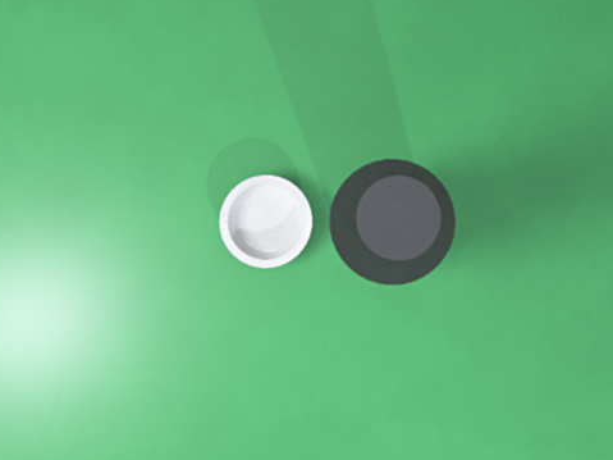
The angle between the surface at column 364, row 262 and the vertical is 22 degrees.
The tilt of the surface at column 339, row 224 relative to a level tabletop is 68 degrees.
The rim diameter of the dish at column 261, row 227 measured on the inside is 44 mm.
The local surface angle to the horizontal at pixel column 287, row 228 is 0 degrees.
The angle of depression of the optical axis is 85 degrees.
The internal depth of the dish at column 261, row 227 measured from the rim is 10 mm.
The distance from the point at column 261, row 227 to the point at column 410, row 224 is 184 mm.
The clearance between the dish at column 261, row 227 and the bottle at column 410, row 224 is 15 mm.
